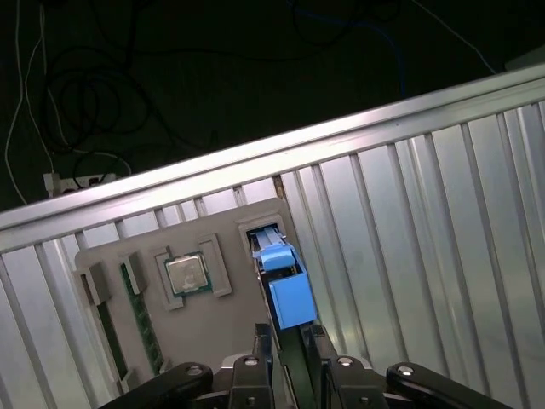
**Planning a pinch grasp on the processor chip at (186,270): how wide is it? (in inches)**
1.4 inches

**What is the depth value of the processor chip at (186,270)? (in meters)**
0.312 meters

